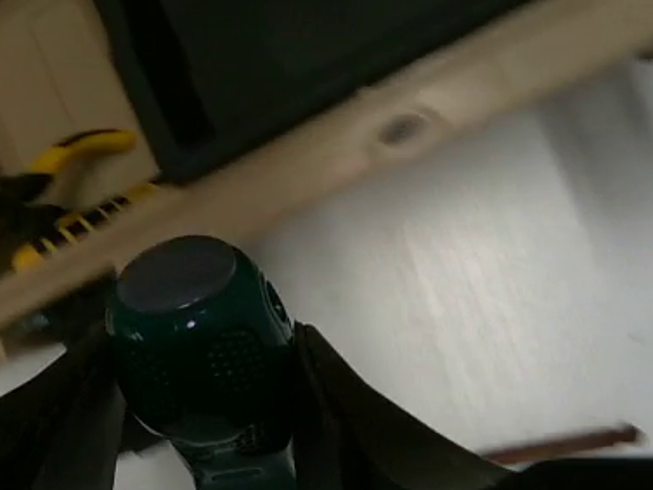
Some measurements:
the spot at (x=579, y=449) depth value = 14.8 in
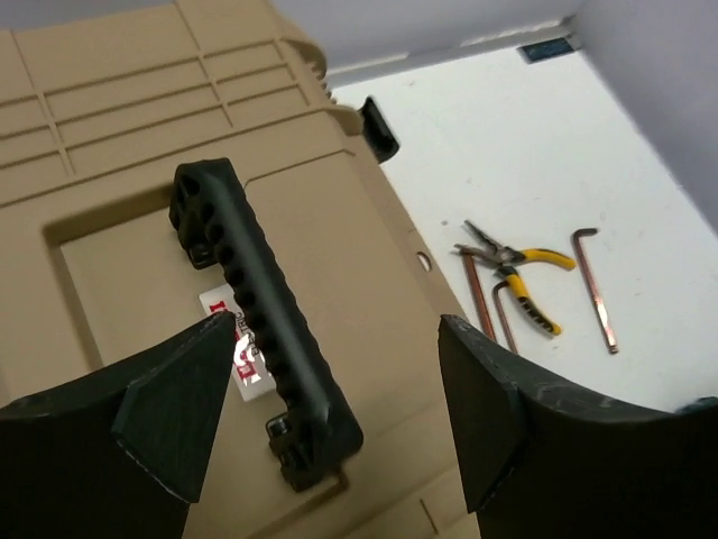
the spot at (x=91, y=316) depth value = 8.3 in
